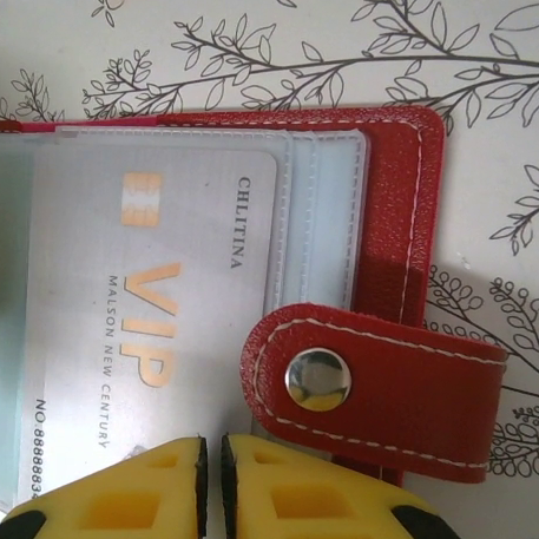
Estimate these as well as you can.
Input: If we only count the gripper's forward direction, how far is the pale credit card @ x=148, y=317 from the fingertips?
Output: approximately 1.5 centimetres
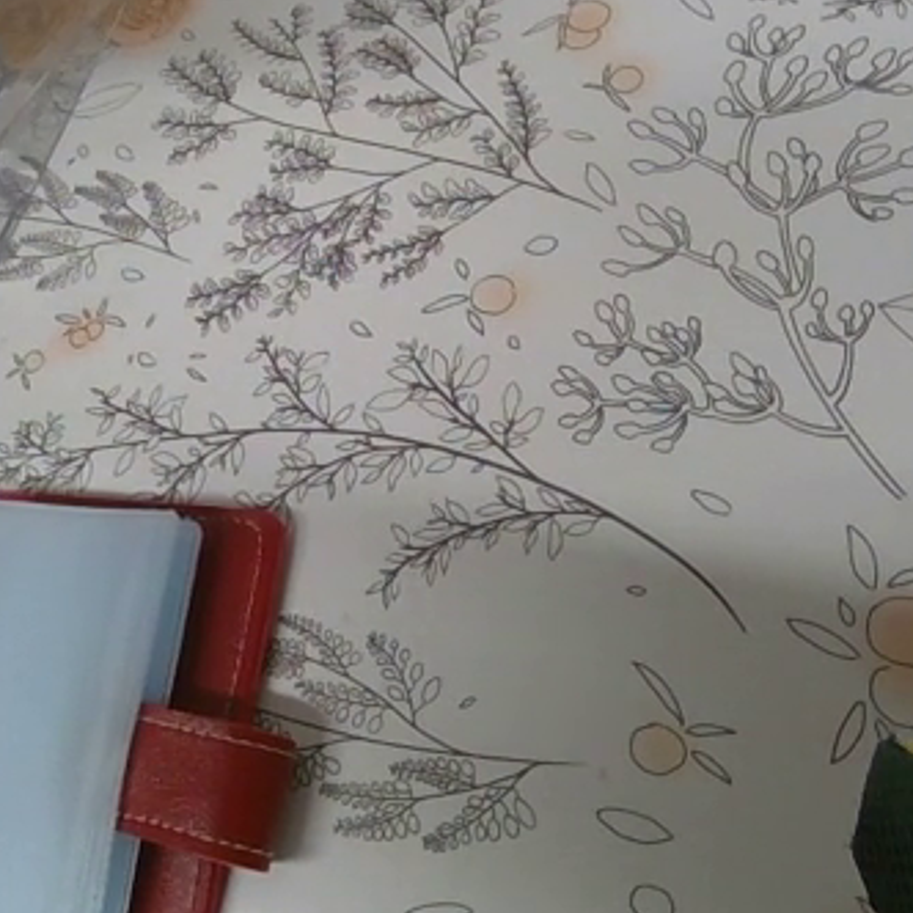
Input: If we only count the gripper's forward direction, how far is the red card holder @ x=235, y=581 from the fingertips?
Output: approximately 9.8 centimetres
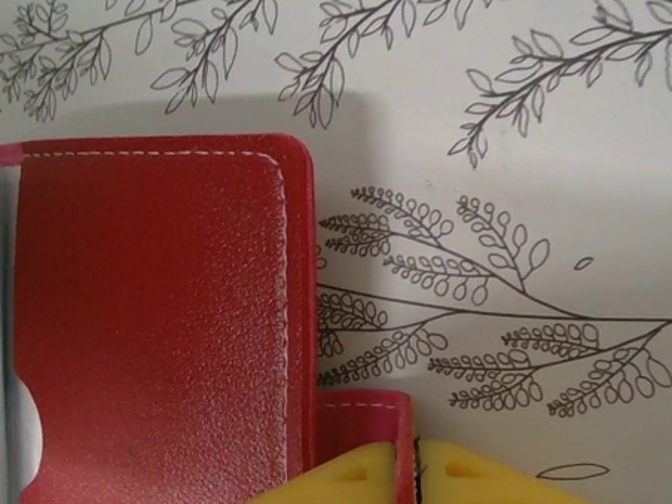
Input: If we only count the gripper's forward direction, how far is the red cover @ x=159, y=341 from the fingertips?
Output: approximately 0.9 centimetres
